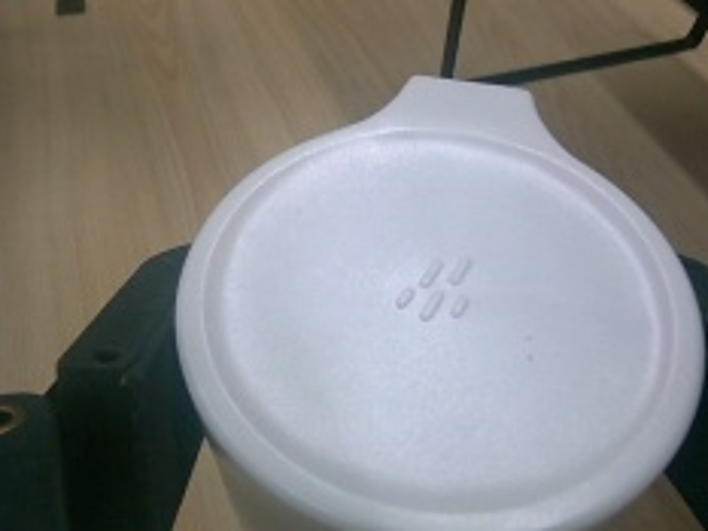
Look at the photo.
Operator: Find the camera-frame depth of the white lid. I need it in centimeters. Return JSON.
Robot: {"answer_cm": 7.8}
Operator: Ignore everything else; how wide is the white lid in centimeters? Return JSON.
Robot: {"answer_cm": 6.0}
